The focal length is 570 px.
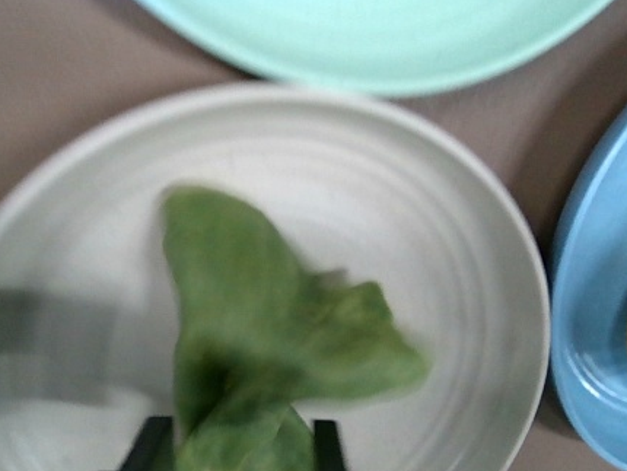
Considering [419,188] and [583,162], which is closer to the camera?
[419,188]

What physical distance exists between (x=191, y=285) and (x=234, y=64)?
0.218ft

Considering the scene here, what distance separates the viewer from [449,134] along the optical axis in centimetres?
19.3

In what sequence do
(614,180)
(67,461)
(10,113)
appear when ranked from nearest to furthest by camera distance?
(10,113) → (67,461) → (614,180)

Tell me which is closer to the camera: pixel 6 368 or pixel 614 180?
pixel 6 368

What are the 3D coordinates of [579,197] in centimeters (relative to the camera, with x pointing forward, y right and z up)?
(19.7, 9.0, 1.3)

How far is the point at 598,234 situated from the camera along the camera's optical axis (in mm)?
211

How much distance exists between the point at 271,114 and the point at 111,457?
13.1 cm

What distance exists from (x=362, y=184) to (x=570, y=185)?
3.29 inches

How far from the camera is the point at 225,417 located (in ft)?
0.531

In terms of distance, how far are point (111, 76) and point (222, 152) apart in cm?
3.8

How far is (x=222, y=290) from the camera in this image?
16.4 centimetres

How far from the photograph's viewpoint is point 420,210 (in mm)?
187

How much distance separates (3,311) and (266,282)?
7.7 centimetres

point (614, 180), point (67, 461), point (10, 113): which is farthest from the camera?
point (614, 180)

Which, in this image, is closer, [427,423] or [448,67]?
[448,67]

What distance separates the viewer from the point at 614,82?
0.664ft

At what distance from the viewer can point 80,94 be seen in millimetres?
159

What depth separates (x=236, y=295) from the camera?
0.165 metres

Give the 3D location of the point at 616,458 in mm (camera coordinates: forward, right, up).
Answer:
(228, 120, -89)

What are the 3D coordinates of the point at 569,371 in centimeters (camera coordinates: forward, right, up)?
(22.1, 9.8, -5.2)

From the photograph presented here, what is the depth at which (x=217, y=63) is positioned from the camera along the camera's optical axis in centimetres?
16.7

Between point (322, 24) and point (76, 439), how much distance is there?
0.153m
